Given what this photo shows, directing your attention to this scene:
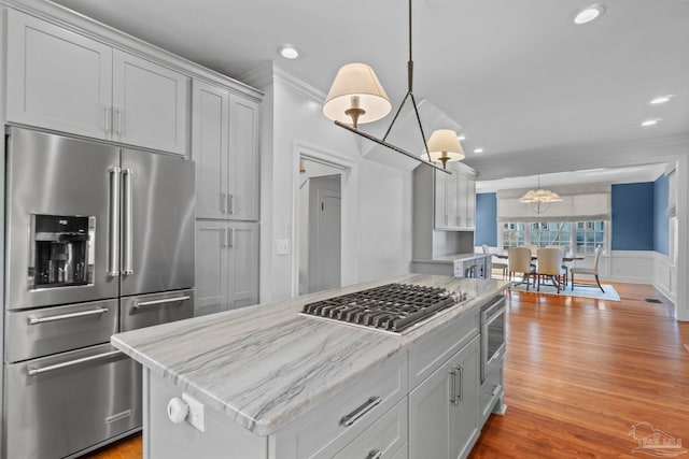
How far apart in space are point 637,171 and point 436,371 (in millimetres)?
9034

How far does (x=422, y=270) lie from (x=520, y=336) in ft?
4.83

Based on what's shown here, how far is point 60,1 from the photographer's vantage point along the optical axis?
1.93 metres

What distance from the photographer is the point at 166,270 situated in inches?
84.8

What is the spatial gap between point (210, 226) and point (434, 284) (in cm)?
171

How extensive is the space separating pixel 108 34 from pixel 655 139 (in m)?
6.41

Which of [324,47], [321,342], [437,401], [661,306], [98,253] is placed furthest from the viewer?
[661,306]

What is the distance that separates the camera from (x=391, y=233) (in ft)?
14.6

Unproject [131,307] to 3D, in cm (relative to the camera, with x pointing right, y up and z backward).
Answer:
(-126, -47, -201)

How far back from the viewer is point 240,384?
0.87 m

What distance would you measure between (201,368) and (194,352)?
153mm

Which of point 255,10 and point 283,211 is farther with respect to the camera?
point 283,211

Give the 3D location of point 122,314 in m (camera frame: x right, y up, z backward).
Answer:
(-1.30, -0.50, -1.97)

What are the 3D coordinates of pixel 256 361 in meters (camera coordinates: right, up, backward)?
(-0.27, -0.40, -1.02)

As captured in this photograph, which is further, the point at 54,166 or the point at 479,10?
the point at 479,10

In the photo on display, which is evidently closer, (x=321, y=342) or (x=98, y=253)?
(x=321, y=342)

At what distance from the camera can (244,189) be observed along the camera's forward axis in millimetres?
2701

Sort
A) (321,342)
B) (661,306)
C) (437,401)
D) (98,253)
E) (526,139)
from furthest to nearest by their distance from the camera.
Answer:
(661,306), (526,139), (98,253), (437,401), (321,342)

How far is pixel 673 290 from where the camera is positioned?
6059 mm

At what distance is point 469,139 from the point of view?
4.85 meters

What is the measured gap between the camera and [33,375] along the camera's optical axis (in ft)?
5.50

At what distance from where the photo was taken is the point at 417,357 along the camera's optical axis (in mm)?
1314

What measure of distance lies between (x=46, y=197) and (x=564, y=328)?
5.46m
